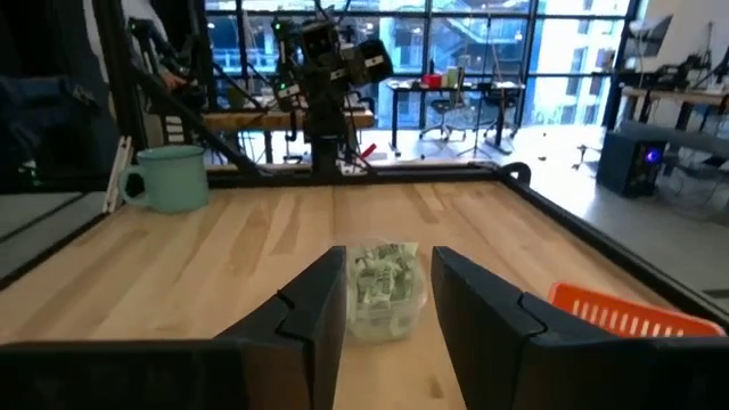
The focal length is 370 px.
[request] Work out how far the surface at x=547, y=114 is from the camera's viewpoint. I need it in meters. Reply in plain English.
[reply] It's roughly 4.44 m from the lens.
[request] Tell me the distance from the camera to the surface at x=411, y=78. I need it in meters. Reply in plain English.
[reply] Around 4.14 m.
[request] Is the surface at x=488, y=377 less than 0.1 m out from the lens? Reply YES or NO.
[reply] YES
